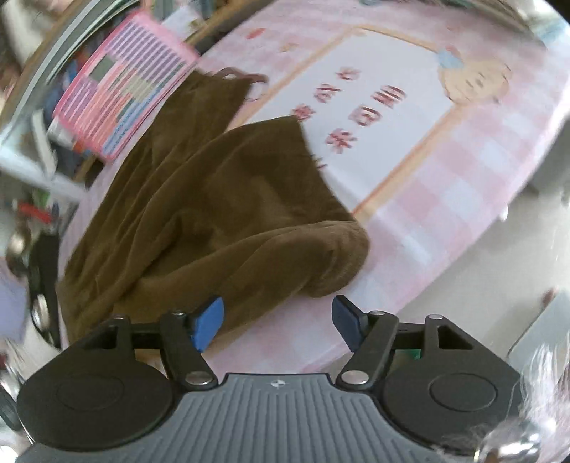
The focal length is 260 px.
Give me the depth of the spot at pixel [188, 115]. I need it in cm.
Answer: about 35.3cm
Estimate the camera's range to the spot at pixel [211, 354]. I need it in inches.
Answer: about 8.7in
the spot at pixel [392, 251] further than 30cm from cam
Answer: no
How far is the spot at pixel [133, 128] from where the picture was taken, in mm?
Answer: about 490mm
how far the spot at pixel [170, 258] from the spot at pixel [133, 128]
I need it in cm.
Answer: about 39.6cm
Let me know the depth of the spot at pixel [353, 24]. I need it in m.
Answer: about 0.277m
